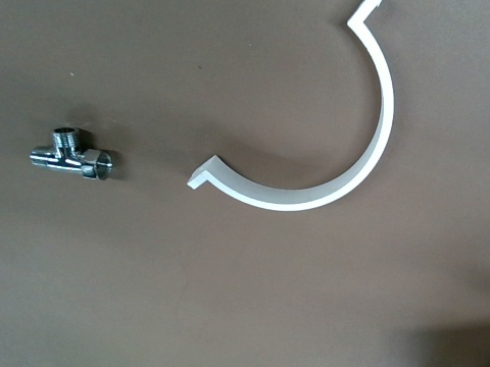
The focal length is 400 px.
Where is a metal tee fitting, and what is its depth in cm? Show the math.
Location: (72, 157)
Endpoints: (69, 170), (79, 130)
Size in pixels = sqrt((79 - 69)**2 + (170 - 130)**2) = 41 px
Real size ~ 3.4 cm
Distance = focal length * real size / size in pixels = 400 * 3.4 / 41 = 33.2 cm
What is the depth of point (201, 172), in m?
0.31
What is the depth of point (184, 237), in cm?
37.3
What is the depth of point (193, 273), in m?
0.40
